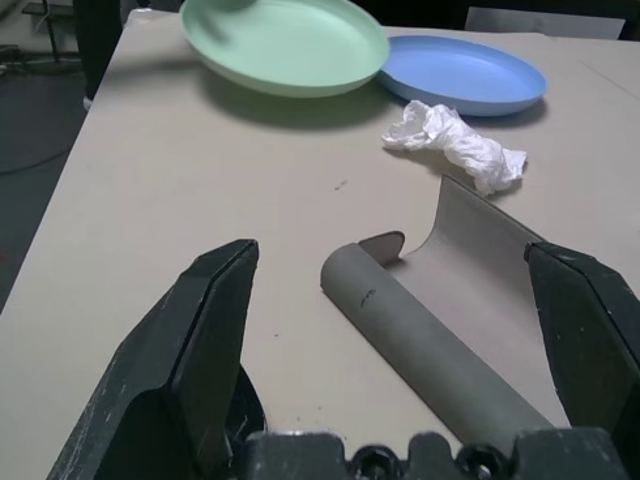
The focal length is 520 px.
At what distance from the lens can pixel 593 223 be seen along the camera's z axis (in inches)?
14.13

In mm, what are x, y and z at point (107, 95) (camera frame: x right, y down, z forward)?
(-176, -120, 428)

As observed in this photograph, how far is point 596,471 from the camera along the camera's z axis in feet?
0.193

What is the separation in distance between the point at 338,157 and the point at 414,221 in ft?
0.294

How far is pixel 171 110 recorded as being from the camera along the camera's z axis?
1.383 feet

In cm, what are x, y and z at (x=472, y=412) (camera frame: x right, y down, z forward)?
(6.1, 7.0, 20.9)

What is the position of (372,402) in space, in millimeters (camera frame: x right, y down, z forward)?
(23, 70, 227)

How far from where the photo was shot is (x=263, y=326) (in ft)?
0.832

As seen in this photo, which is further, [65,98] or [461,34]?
[65,98]

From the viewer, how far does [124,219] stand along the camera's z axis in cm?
30.6

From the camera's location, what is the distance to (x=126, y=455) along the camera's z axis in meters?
0.073

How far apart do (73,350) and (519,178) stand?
0.314m

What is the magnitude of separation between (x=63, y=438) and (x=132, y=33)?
0.477 m

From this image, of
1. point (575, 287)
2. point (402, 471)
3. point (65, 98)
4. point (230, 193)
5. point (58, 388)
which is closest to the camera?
point (402, 471)

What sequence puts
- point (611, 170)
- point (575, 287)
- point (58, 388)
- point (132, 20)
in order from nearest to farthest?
point (575, 287) < point (58, 388) < point (611, 170) < point (132, 20)

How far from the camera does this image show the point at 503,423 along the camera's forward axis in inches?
7.89

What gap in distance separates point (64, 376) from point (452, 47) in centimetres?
54.0

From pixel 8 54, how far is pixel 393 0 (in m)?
2.049

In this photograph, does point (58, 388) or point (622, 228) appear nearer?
point (58, 388)

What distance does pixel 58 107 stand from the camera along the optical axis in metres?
2.018

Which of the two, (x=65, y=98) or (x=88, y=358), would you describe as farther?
(x=65, y=98)

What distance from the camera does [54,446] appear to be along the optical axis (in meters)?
0.196

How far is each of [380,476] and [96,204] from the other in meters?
0.294
